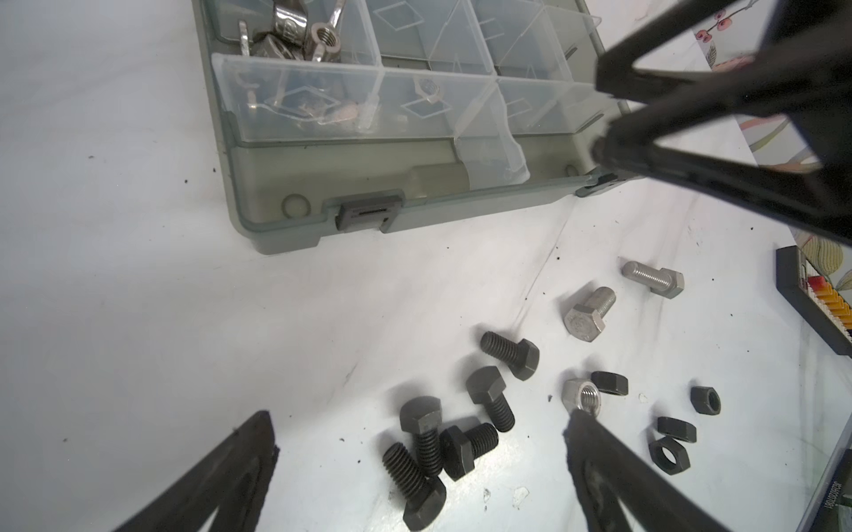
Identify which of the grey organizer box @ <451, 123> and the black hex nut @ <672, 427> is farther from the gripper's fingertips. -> the black hex nut
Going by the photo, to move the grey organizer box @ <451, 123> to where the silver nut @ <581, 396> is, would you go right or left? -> right
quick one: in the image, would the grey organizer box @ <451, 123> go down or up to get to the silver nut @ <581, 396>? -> down
